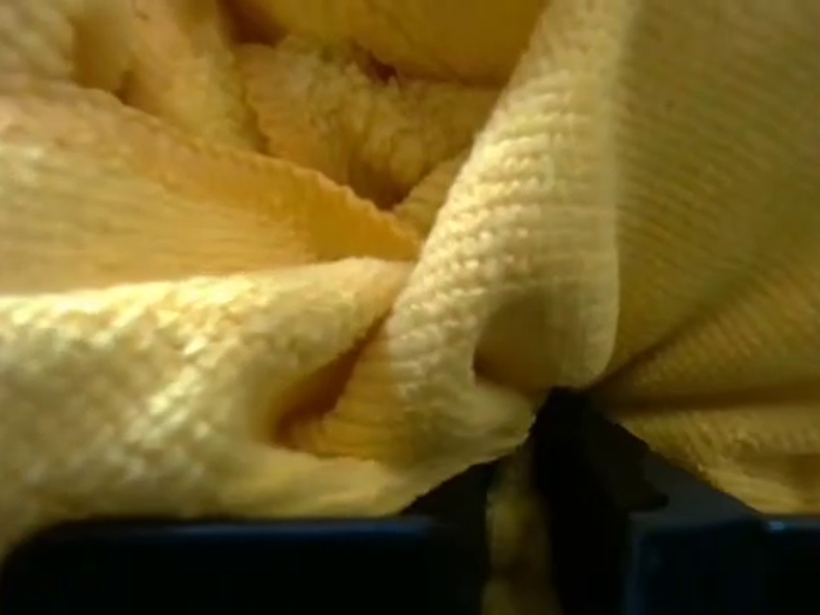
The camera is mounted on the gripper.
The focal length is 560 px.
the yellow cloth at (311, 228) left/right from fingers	Left 0.03 m
